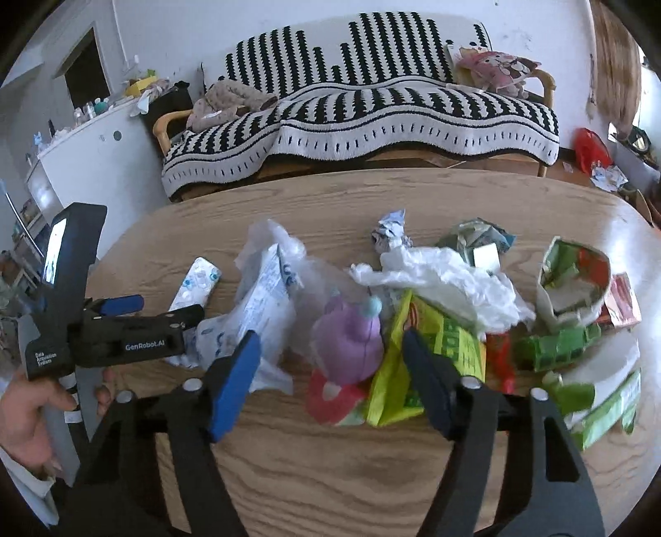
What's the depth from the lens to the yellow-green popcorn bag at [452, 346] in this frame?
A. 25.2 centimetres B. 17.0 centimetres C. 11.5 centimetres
C
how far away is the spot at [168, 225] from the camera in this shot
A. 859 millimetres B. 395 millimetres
B
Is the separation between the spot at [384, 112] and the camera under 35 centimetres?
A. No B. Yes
A
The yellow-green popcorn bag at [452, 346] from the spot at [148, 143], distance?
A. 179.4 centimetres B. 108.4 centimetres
A
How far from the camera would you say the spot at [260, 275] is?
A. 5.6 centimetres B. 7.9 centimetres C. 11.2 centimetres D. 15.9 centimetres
D
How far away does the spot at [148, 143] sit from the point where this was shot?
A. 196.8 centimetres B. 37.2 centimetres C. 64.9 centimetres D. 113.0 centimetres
D
